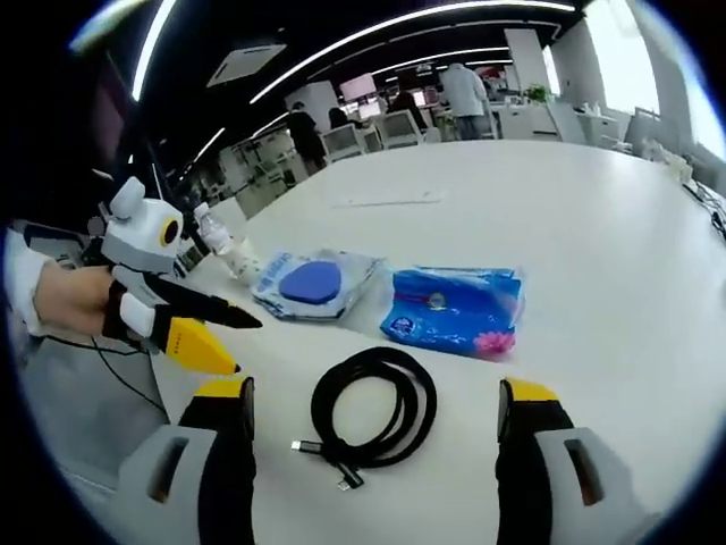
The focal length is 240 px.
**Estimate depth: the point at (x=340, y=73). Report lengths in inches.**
about 162.0 inches

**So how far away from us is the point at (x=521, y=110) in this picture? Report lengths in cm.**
about 180.4 centimetres

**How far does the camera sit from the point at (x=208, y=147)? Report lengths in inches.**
about 163.8 inches

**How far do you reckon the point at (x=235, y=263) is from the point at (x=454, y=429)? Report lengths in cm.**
about 40.5 centimetres

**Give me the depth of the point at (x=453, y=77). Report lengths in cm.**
about 172.8 centimetres

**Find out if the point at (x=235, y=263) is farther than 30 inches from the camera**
no

